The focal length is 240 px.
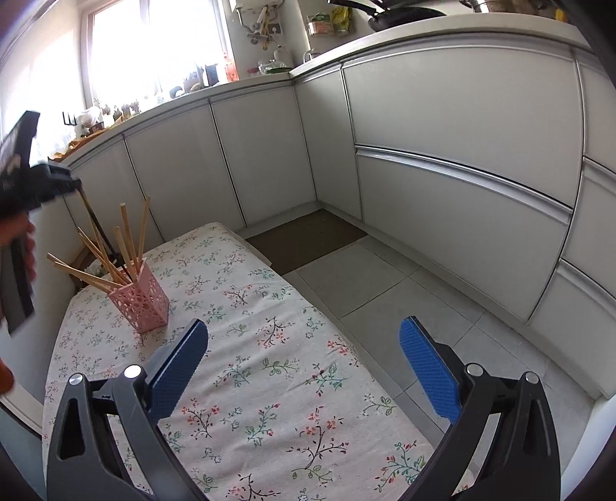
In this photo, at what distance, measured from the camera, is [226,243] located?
1.755ft

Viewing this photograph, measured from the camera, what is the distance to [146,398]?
56mm

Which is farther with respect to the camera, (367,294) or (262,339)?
(367,294)

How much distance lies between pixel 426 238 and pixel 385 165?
265 mm

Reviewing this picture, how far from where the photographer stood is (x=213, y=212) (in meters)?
1.03

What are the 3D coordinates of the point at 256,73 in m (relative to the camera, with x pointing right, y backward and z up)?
(-0.312, -1.206, 1.201)

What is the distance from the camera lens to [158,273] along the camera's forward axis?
19.29 inches

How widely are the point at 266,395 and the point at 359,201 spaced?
2.722ft

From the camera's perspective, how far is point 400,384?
0.48 meters

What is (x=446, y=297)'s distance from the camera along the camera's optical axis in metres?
0.65

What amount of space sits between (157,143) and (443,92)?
1.02m

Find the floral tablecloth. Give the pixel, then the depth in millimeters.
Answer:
(246, 370), 257 millimeters

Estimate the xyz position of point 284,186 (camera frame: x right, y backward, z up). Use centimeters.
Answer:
(-9.5, -114.4, 34.3)

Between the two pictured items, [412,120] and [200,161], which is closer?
[412,120]

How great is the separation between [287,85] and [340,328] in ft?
3.44

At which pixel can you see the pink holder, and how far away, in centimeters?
(141, 305), 31.3 centimeters

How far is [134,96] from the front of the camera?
988mm

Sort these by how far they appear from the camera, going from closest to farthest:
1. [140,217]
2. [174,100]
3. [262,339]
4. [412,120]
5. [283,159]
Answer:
[262,339]
[412,120]
[174,100]
[140,217]
[283,159]

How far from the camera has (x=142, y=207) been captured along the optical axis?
85.5 centimetres
